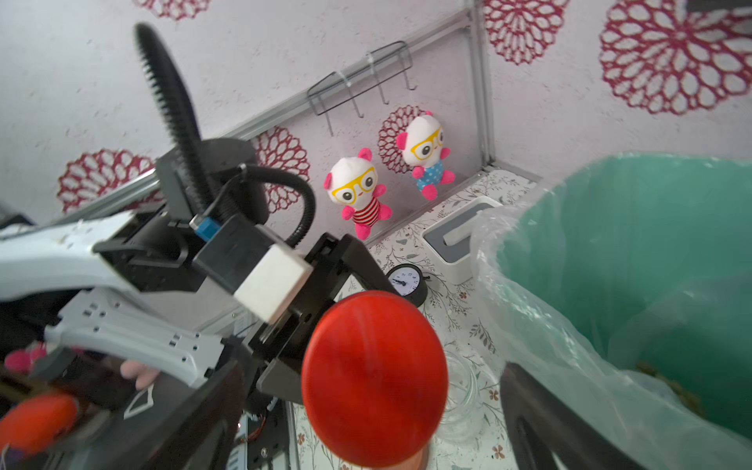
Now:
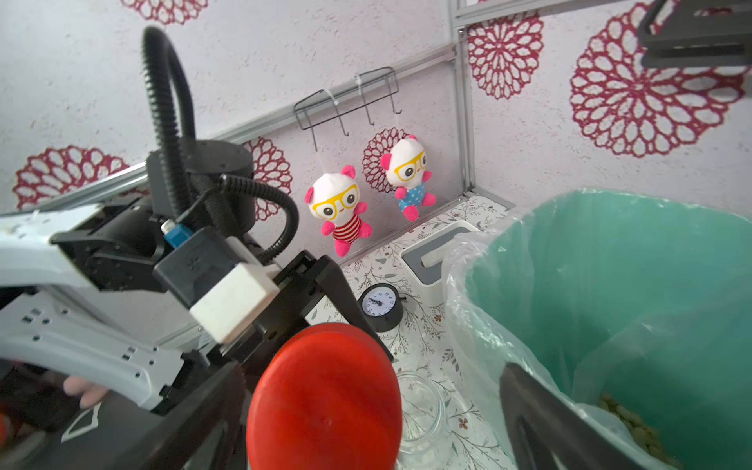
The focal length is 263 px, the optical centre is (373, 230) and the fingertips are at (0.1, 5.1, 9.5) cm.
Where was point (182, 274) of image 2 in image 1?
[221, 261]
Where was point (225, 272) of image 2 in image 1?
[260, 255]
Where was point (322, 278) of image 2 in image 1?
[347, 256]
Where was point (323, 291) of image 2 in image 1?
[349, 271]
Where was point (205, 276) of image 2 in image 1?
[243, 261]
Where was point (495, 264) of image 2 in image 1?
[526, 237]
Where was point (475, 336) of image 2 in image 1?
[511, 309]
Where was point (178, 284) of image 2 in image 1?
[219, 271]
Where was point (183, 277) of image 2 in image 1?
[224, 264]
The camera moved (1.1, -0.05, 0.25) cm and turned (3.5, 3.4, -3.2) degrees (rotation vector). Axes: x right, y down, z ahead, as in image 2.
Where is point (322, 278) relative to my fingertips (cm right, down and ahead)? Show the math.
Match in image 1: (347, 256)
Lens distortion: small
Corrected for the turn = (347, 256) rotated by (-3.5, -3.4, 3.2) degrees = (329, 271)
Disparity in x = 329 - 322 = 7 px, too small to triangulate
Depth by eye: about 19.5 cm
Right of the camera: about -3.8 cm
Down from the camera: about 3.3 cm
Offset = (right, down, depth) - fingertips = (-3.8, 3.3, 19.5) - (0.1, 5.1, 9.5) = (-3.9, -1.8, 10.0) cm
If I closed now, would that point be between the fingertips? no
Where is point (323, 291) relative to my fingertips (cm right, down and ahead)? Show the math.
Match in image 1: (349, 271)
Lens distortion: small
Corrected for the turn = (349, 271) rotated by (-3.5, -3.4, 3.2) degrees = (330, 286)
Disparity in x = 330 - 323 = 7 px, too small to triangulate
Depth by eye: about 20.3 cm
Right of the camera: about -3.8 cm
Down from the camera: about 4.5 cm
Offset = (right, down, depth) - fingertips = (-3.8, 4.5, 20.3) - (0.1, 5.1, 9.5) = (-3.9, -0.6, 10.8) cm
If I closed now, would that point be between the fingertips? no
